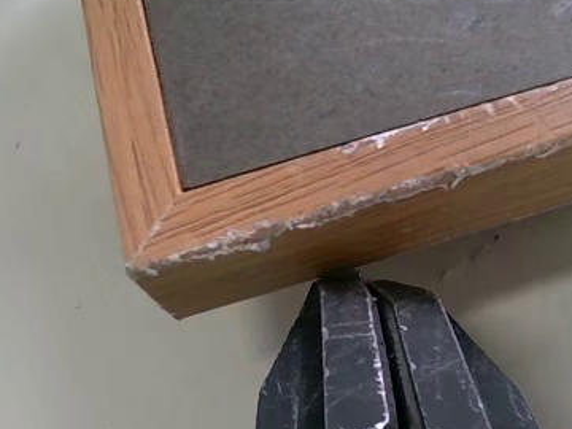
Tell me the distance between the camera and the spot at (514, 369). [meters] 0.09 meters
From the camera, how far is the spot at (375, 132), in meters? 0.08 meters
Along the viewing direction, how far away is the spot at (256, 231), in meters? 0.08 meters
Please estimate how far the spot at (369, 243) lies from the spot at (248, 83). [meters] 0.03 meters
